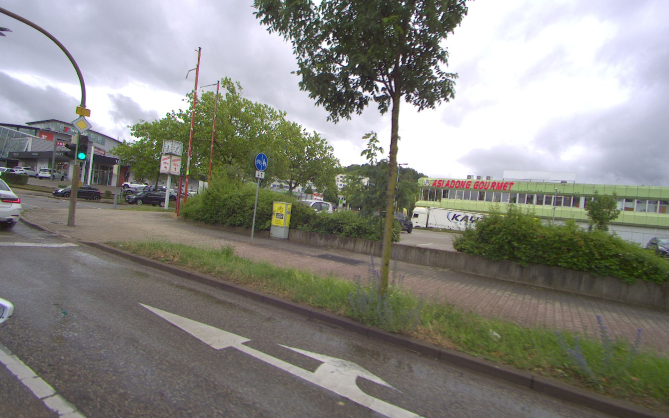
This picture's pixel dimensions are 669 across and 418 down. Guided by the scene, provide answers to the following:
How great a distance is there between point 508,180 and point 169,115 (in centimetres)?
4554

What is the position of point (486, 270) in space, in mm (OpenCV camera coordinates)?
(4475, 1502, 10209)

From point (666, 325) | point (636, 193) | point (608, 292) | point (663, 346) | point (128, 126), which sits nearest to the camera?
point (663, 346)

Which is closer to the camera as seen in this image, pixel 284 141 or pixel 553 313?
pixel 553 313

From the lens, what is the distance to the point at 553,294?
28.2ft

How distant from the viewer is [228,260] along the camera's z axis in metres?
7.77

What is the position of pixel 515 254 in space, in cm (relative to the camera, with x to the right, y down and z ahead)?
(511, 98, 981)

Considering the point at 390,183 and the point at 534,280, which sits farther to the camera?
the point at 534,280

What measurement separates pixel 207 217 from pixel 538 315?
45.8 ft

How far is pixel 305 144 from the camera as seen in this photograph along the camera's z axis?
131ft

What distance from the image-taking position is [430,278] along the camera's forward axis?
9071mm

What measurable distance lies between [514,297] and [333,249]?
628 centimetres

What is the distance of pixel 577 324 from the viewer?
6.11m

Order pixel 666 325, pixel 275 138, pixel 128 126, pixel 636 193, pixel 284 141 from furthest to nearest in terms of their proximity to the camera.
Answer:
pixel 636 193 → pixel 128 126 → pixel 284 141 → pixel 275 138 → pixel 666 325

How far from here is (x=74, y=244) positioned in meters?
8.84

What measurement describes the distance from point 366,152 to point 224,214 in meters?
11.0

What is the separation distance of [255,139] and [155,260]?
27.3 meters

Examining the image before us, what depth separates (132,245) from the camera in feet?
28.4

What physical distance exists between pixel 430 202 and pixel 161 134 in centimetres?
4155

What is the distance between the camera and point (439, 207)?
55.9m

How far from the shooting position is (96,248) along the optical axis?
8780 millimetres

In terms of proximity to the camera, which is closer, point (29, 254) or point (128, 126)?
point (29, 254)

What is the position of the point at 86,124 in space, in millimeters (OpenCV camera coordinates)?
(-8461, -3073, 11644)
